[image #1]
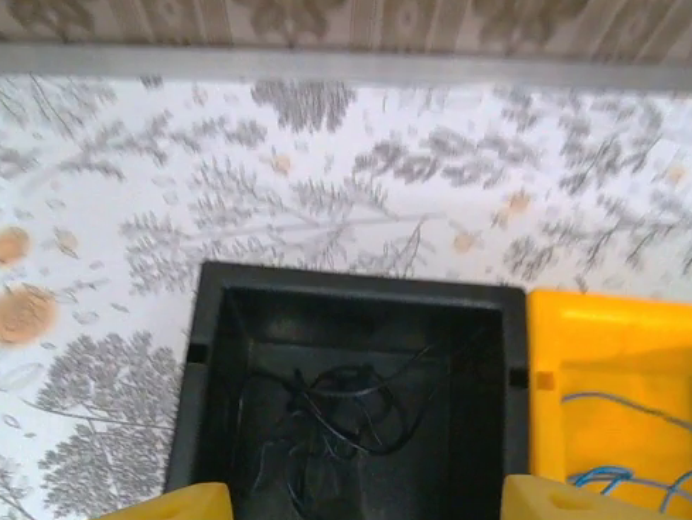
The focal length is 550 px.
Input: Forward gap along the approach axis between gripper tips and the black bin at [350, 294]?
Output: 11.1 centimeters
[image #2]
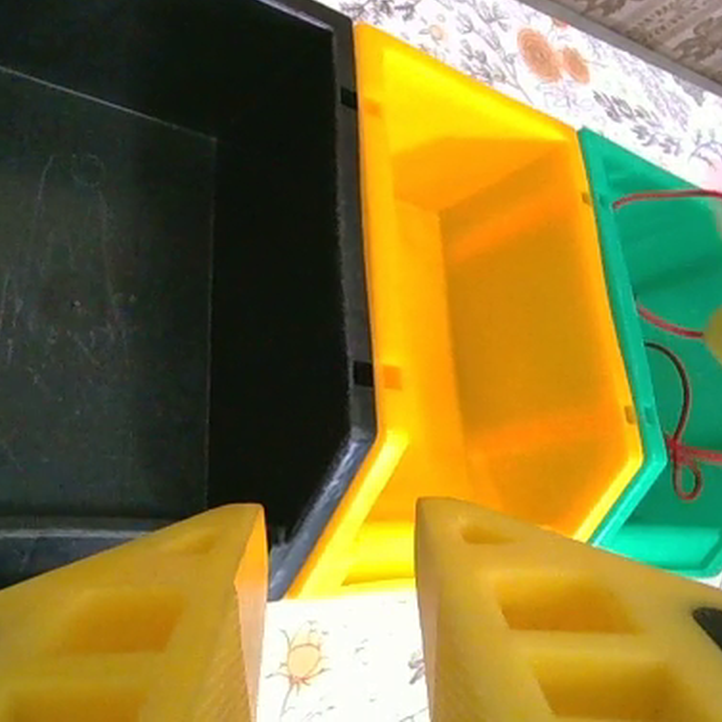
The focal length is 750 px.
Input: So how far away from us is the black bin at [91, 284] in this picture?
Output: 24.4 centimeters
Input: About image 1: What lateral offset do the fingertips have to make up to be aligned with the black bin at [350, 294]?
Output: Left by 0.4 centimeters
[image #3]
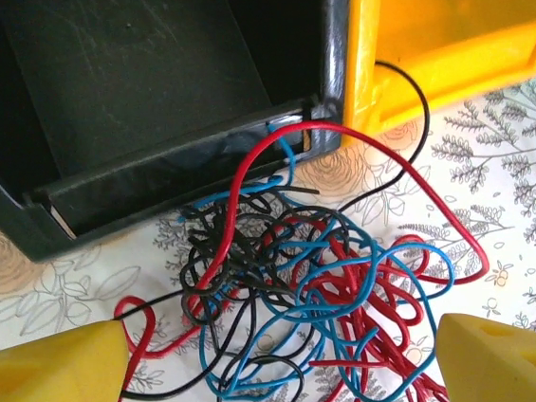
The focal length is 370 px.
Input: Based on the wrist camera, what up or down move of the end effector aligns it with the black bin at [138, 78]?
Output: Up by 4.9 centimeters
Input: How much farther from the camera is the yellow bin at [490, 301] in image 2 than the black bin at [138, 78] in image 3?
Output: 15.7 centimeters
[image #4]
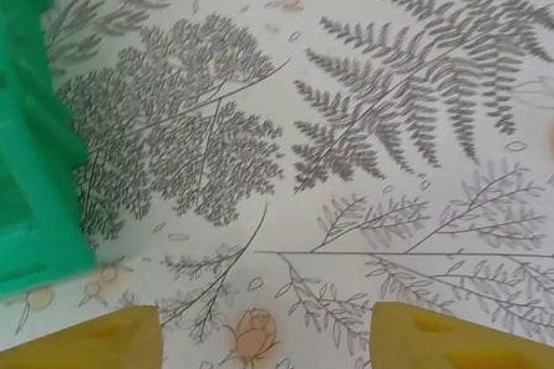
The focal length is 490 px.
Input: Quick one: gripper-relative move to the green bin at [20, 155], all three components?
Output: Left by 7.7 centimeters, up by 0.3 centimeters, forward by 6.8 centimeters
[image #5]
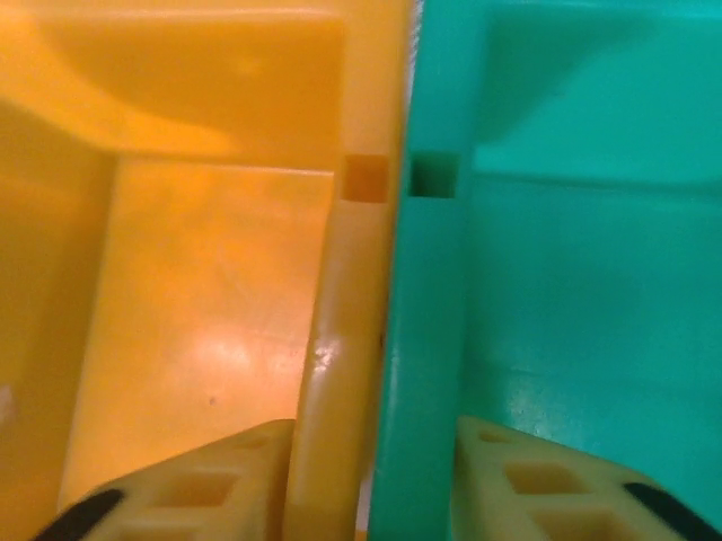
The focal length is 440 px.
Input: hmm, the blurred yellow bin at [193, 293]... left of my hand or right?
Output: Left
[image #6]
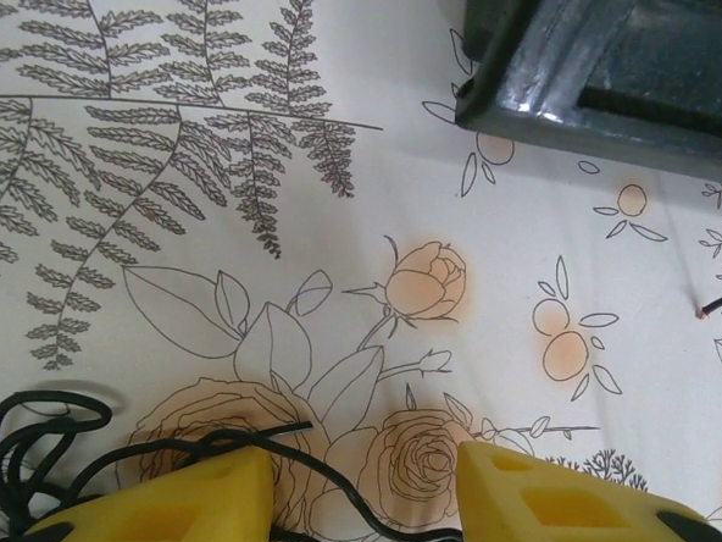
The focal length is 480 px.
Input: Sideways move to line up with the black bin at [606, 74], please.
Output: Right by 3.6 centimeters
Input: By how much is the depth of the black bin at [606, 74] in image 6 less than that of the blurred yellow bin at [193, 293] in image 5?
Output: 7.5 centimeters
